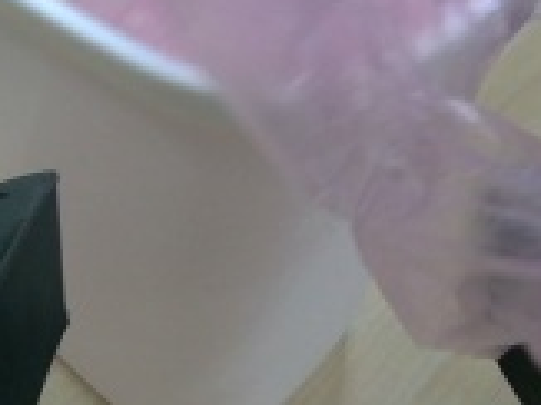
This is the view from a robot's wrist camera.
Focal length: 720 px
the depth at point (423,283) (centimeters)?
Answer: 9.3 cm
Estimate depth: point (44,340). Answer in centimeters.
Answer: 9.1 cm
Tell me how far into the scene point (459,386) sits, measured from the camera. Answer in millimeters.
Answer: 280 mm
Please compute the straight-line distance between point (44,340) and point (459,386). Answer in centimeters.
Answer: 21.9 cm
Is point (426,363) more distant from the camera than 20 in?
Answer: no
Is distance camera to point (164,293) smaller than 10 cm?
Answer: no
